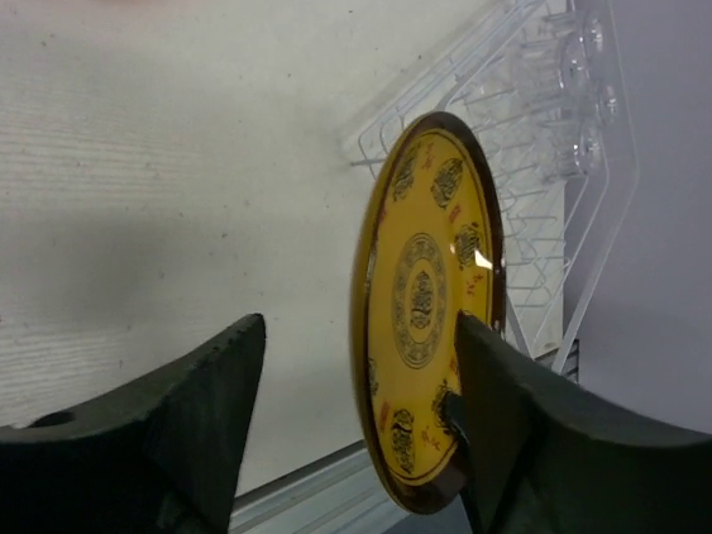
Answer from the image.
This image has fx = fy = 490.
Operator: what depth is the plate at pixel <426, 319> at
In centimeters, please. Tell me briefly.
Robot: Looks like 22.2 cm.
Operator: Estimate the camera's range to the point at <12, 128>. In centimeters, please. Answer in a sentence.
Robot: I'd say 25.4 cm.
Operator: The point at <52, 335> is how far from the camera in centimeters? Tell me briefly.
Robot: 27.3 cm or so.
Operator: Given 14 cm, is the point at <466, 252> nearer the camera than that? Yes or no?
Robot: No
Operator: Tell me which of the point at <37, 142> and the point at <565, 266> is more distant from the lens. Answer in a sentence.
Robot: I'd go with the point at <565, 266>.
Operator: How far is the point at <520, 89> from where the picture was taken in centimeters? Answer in a sentence.
Robot: It's roughly 62.4 cm from the lens.
